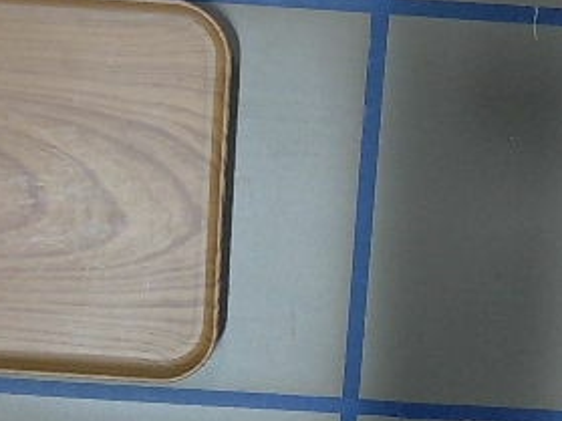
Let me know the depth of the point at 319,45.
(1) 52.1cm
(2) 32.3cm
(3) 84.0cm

1

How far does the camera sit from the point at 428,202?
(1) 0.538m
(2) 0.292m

1

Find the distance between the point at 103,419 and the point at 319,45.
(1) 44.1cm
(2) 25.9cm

2

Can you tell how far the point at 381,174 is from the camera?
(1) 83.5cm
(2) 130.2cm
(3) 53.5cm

3

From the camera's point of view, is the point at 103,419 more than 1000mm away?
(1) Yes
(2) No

2

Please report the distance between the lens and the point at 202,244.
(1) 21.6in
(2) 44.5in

1

